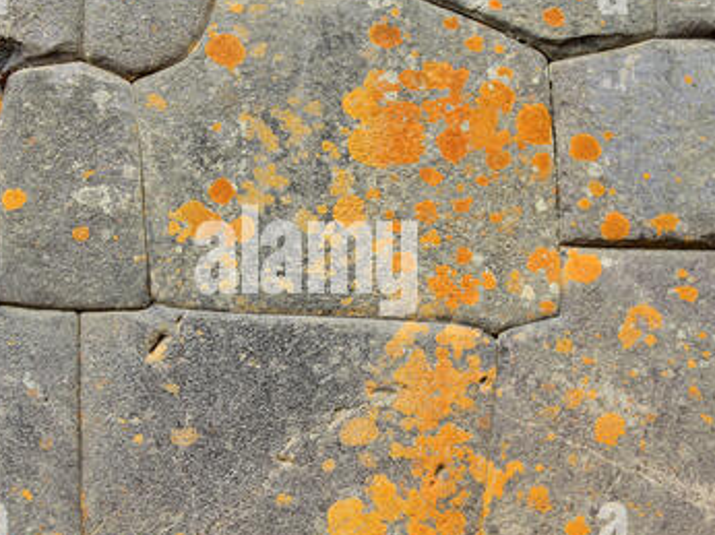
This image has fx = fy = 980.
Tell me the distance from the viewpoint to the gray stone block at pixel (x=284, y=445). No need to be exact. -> roughly 1.67m
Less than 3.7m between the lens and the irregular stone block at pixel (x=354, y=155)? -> yes
